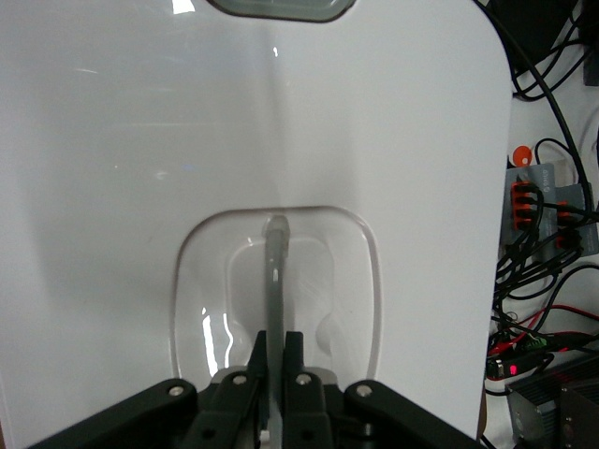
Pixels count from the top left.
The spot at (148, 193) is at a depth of 14.8 centimetres.
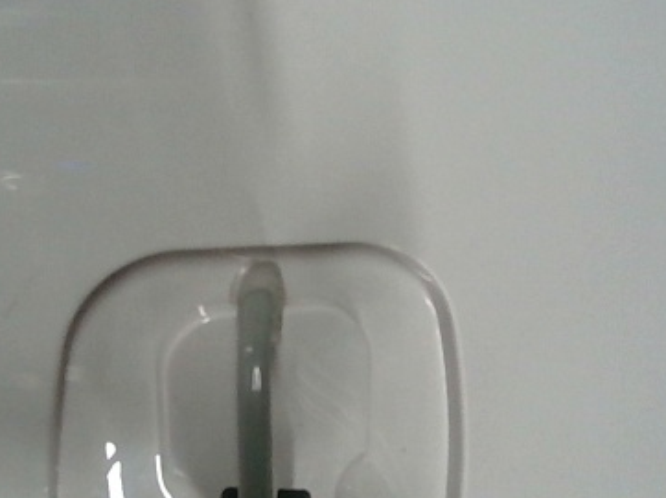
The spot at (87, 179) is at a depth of 15.2 centimetres.
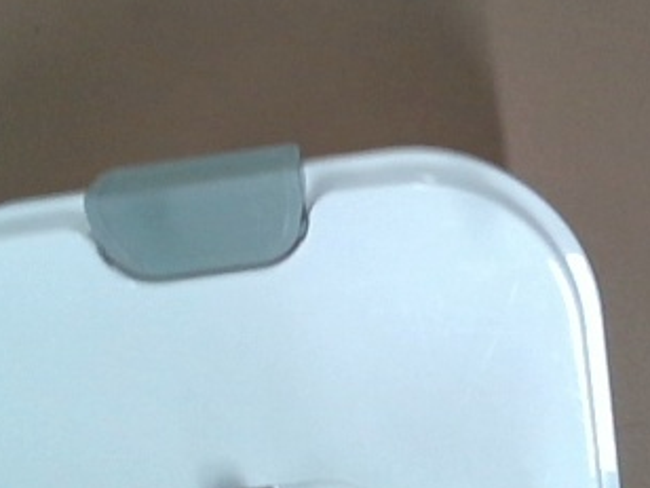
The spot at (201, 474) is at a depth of 27.8 centimetres.
